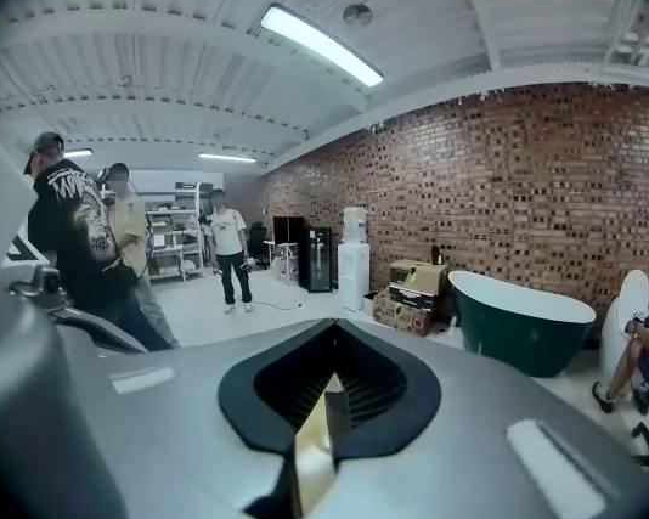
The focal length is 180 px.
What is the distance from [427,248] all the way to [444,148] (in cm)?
107.8

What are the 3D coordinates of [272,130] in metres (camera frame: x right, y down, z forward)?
(-0.978, -2.297, 2.803)

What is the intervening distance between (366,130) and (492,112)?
1.561 meters

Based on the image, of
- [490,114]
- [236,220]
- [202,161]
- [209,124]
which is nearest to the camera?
[490,114]

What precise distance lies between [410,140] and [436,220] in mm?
975

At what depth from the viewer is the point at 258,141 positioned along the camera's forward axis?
342.7 centimetres

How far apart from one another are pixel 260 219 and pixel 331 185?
3.120 metres

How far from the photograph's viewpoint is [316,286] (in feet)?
9.553

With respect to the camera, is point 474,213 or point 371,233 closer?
point 474,213

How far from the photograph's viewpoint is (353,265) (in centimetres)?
214.5

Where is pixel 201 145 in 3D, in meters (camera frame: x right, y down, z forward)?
(-2.794, -2.431, 3.214)

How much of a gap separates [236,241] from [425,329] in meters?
2.303

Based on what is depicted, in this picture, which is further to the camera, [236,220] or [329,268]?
[329,268]

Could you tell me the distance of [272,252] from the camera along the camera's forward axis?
3.834m

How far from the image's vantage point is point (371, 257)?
7.925 feet

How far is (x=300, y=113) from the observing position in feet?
7.927

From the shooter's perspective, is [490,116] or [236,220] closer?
[490,116]

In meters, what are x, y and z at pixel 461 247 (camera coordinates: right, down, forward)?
(1.342, -0.092, 1.532)

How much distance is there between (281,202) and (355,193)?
2.207 meters

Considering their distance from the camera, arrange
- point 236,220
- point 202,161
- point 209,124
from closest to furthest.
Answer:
point 236,220 < point 209,124 < point 202,161

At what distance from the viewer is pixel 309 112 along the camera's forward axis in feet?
7.835

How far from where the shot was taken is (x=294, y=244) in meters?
3.256

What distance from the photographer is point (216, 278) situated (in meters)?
3.565
